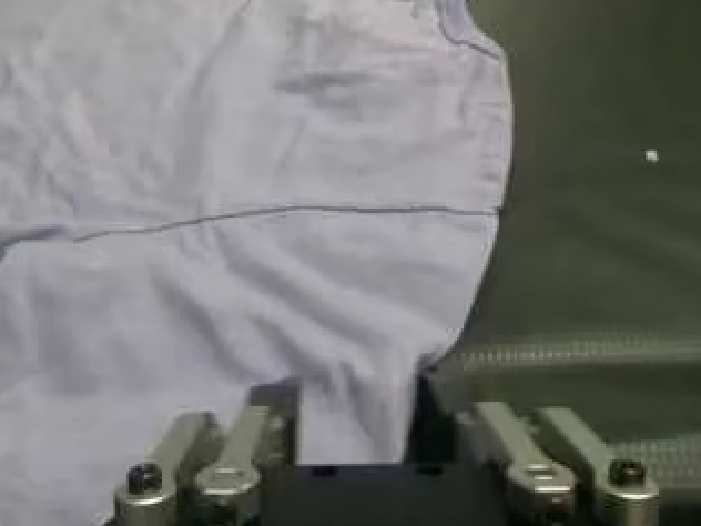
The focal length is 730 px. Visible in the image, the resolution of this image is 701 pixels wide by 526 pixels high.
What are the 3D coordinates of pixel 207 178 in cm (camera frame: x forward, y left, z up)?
(32.7, 6.5, 3.8)

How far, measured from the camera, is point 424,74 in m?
0.37

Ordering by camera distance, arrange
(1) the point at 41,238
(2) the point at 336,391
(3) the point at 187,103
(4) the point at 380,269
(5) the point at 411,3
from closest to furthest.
1. (2) the point at 336,391
2. (4) the point at 380,269
3. (1) the point at 41,238
4. (3) the point at 187,103
5. (5) the point at 411,3

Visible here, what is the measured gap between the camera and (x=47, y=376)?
258 mm

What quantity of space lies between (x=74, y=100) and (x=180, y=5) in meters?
0.11

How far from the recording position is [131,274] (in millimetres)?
287

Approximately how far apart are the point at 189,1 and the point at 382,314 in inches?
11.45

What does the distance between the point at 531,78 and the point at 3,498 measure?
29.2cm

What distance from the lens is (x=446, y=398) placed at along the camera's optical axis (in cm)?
24.0

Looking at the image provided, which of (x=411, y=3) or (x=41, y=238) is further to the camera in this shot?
(x=411, y=3)

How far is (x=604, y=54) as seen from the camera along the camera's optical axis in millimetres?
374

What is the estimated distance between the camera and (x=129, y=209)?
316 millimetres

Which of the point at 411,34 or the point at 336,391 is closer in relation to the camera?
the point at 336,391

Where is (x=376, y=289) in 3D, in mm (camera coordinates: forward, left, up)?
(271, -9, -10)

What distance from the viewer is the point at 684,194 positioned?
29.8 centimetres

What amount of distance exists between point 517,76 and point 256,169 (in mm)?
142

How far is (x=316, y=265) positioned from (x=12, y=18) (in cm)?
31.5

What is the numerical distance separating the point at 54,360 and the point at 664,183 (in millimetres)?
250

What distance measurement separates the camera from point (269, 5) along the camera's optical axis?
0.44 metres

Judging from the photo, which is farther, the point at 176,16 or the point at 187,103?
the point at 176,16

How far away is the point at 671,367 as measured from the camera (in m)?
0.24

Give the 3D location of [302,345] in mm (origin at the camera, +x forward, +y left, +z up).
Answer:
(254, 17, -28)

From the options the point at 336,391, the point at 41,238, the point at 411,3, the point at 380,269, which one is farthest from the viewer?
the point at 411,3
